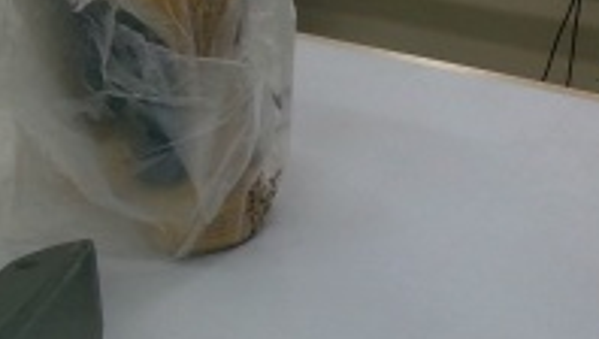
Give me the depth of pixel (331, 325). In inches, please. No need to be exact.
10
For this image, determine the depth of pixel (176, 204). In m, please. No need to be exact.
0.27
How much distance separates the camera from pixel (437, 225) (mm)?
305
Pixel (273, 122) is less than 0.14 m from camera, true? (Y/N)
N
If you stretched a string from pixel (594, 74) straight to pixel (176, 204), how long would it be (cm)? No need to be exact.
149
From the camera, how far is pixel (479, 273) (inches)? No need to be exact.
11
